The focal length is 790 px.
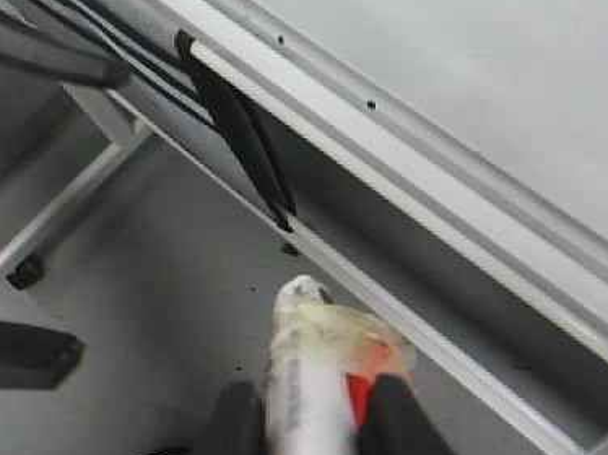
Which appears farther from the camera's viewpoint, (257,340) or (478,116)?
(257,340)

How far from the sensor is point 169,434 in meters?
1.192

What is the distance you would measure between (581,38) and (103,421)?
1148 mm

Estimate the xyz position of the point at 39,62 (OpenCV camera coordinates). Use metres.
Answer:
(-0.057, -0.035, 0.173)

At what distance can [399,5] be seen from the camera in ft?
0.760

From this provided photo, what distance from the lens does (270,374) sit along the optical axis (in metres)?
0.124

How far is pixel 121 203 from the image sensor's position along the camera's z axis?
4.411ft

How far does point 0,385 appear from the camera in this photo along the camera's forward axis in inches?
7.08

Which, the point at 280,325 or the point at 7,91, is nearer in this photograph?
the point at 280,325

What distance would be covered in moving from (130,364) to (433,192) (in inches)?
39.24

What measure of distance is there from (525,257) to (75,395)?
105.9 centimetres

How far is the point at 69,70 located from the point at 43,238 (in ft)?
3.928

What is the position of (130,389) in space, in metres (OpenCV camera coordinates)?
(-0.266, 0.248, 1.229)

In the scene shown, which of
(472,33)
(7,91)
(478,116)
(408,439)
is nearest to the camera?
(408,439)

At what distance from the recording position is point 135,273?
129.7cm

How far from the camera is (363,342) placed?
0.454 feet

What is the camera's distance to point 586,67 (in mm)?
191

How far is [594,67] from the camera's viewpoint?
18.8 centimetres

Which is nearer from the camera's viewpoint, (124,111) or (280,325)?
(280,325)

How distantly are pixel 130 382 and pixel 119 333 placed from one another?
0.082 m

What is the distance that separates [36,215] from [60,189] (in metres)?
0.058

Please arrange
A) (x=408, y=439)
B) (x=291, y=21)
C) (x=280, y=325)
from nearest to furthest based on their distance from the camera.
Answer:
(x=408, y=439), (x=280, y=325), (x=291, y=21)

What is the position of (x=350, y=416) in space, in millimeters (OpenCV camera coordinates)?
(6, 26, 108)
